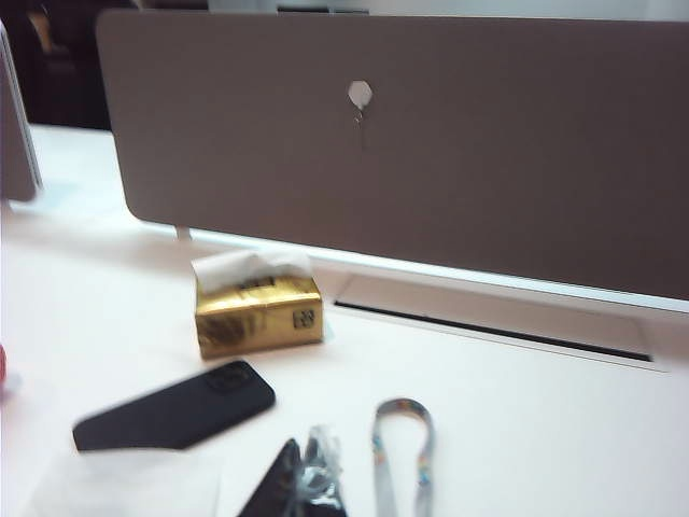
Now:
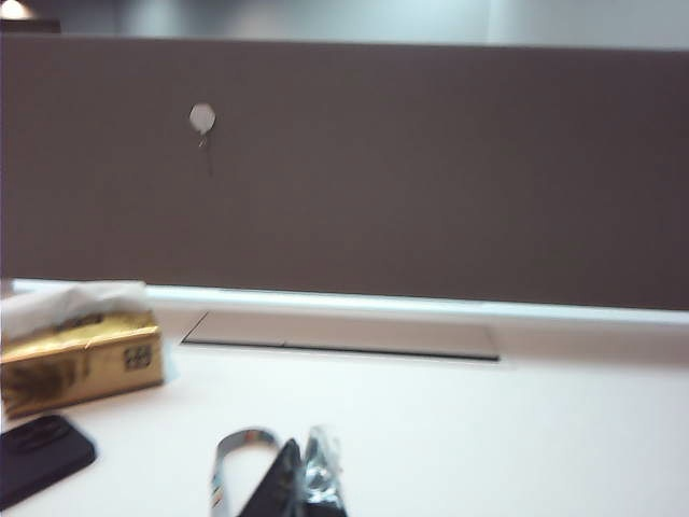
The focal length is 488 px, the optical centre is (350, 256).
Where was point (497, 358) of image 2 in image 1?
[649, 357]
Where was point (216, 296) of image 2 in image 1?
[360, 261]
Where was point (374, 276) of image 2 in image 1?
[518, 257]
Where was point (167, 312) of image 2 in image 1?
[318, 273]
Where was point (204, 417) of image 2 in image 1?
[359, 379]
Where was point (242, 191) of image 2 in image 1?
[395, 165]
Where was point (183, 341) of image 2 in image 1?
[335, 304]
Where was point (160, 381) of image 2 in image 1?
[320, 340]
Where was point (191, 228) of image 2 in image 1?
[343, 198]
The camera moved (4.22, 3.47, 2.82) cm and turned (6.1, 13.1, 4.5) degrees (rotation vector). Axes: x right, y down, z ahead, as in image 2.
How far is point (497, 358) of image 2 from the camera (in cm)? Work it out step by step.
Match in image 1: (649, 357)
Lens distortion: small
Without the rotation = (649, 357) rotated by (-6.1, -13.1, -4.5) degrees = (525, 381)
Disparity in x = 525 - 497 = 28 px
Pixels from centre = 525 - 350 = 175 px
Depth = (focal length · move right - pixels from centre · move ahead) / disparity = (488 · 4.22 - 175 · 2.82) / 28 = (2059.36 - 493.5) / 28 = 1565.86 / 28 = 55.9 cm
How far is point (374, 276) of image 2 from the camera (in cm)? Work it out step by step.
Match in image 1: (518, 257)
Lens distortion: small
Without the rotation = (518, 257) rotated by (-6.1, -13.1, -4.5) degrees = (402, 300)
Disparity in x = 402 - 374 = 28 px
Pixels from centre = 402 - 350 = 52 px
Depth = (focal length · move right - pixels from centre · move ahead) / disparity = (488 · 4.22 - 52 · 2.82) / 28 = (2059.36 - 146.64) / 28 = 1912.72 / 28 = 68.3 cm
